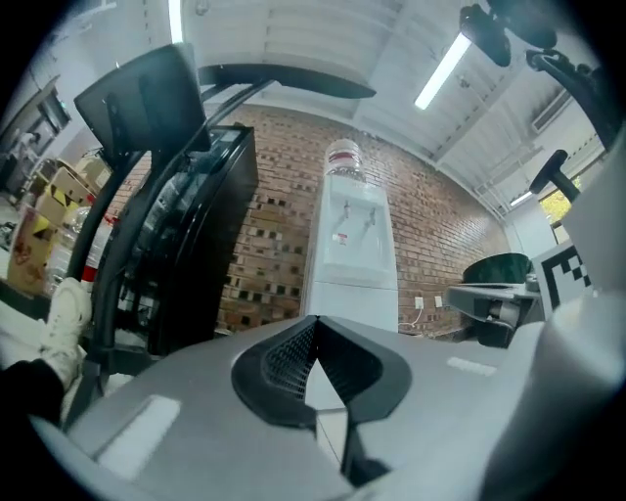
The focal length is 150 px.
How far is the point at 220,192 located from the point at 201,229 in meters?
0.16

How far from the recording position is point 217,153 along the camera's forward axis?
44.8 centimetres

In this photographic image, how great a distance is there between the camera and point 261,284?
732 millimetres

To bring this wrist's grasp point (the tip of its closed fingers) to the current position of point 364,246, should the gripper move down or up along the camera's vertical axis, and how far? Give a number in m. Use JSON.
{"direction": "up", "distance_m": 0.066}

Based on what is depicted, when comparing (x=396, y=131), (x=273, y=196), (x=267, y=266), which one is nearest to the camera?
(x=267, y=266)

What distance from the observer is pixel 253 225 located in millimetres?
824

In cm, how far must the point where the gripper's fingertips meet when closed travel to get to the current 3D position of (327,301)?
30.3

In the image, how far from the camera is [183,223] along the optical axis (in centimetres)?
33.3

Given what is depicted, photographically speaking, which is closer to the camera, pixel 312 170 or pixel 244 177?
pixel 244 177

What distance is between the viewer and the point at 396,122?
161.8 cm

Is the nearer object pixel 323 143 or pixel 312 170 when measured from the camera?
pixel 312 170

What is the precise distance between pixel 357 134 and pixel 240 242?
177.2 cm

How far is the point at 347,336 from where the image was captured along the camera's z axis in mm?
78

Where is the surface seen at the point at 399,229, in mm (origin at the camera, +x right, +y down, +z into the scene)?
(681, -163, 1096)

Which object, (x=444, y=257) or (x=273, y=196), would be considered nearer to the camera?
(x=273, y=196)

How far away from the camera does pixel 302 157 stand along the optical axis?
110.7 cm

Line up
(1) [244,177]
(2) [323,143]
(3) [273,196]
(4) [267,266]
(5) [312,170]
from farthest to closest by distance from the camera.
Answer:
(2) [323,143], (5) [312,170], (3) [273,196], (4) [267,266], (1) [244,177]

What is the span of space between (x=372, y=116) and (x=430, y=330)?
2.63m

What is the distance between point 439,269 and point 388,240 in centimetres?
102.8

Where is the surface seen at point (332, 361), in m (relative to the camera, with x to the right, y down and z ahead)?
(0.012, 0.078, 0.088)

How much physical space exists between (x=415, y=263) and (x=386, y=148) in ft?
4.86

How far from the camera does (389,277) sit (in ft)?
1.52

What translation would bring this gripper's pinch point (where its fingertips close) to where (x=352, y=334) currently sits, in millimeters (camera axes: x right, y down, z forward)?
(14, -3, -31)

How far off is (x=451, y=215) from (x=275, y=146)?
2.12 meters

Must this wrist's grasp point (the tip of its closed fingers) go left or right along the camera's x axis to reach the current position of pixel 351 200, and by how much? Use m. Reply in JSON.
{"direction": "right", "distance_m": 0.133}

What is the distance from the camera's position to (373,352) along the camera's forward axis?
6.0 cm

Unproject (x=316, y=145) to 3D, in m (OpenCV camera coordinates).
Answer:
(0.010, -0.970, 1.205)
